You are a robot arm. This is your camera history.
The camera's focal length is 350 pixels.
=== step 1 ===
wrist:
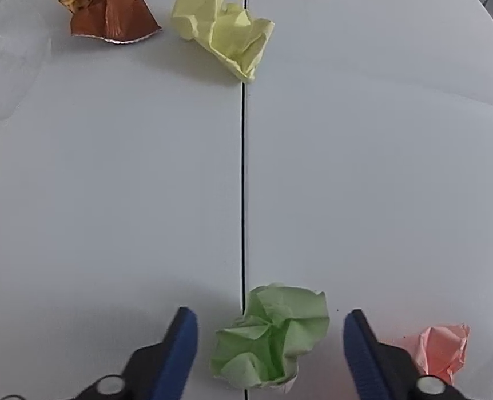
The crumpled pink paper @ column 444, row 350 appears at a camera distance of 11 cm.
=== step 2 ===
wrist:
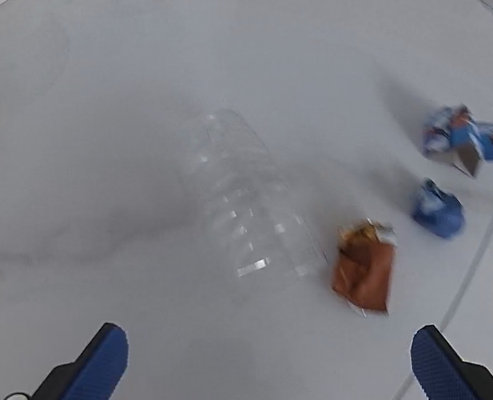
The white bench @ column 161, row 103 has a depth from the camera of 29 cm.
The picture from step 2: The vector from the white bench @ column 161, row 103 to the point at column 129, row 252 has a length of 13 cm.
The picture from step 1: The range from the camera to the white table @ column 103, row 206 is 14 cm.
